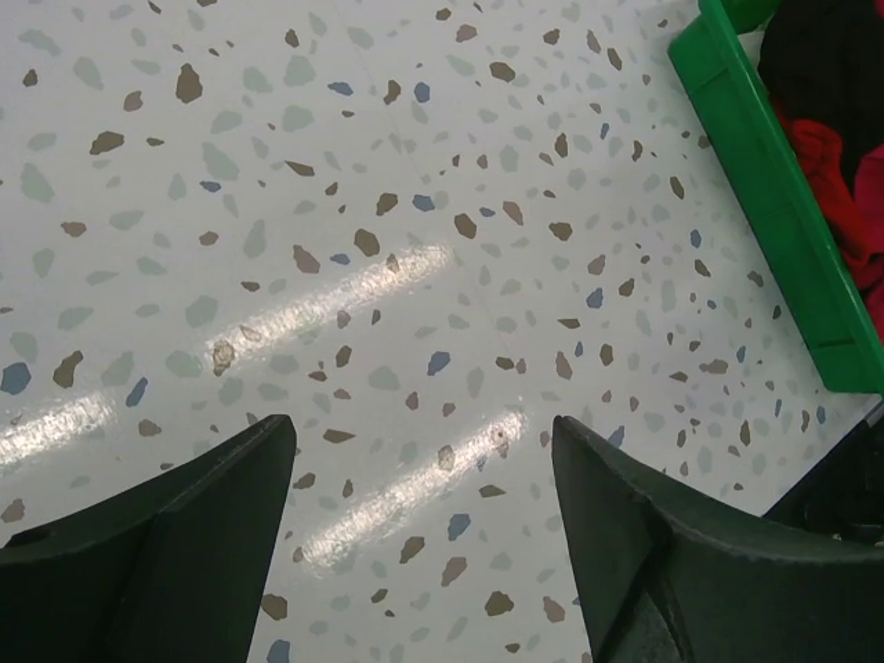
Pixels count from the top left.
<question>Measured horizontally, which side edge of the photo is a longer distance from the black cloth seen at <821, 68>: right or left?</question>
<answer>left</answer>
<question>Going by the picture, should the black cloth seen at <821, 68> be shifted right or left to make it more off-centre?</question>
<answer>right</answer>
